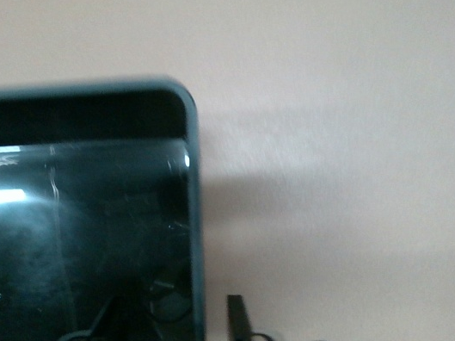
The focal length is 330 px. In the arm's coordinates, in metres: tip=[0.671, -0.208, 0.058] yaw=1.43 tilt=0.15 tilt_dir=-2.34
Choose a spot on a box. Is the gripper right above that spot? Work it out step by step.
Box: pixel (195, 198)
Going straight down, the gripper lands at: (190, 282)
Error right in the picture ~ 0.014 m
Error up in the picture ~ 0.058 m
Picture right, in the arm's axes = (cos(yaw), sin(yaw)) = (cos(1.43), sin(1.43)) = (0.140, 0.990)
Picture up, in the arm's axes = (-sin(yaw), cos(yaw)) = (-0.990, 0.140)
Move = error right * picture right + error up * picture up = 0.014 * (0.140, 0.990) + 0.058 * (-0.990, 0.140) = (-0.055, 0.022) m
Goal = tip + move = (0.671, -0.208) + (-0.055, 0.022) = (0.616, -0.186) m
Distance to move = sqrt((-0.055)**2 + 0.022**2) = 0.059 m
Lined up (within 0.02 m)? 0.059 >= 0.02, so no
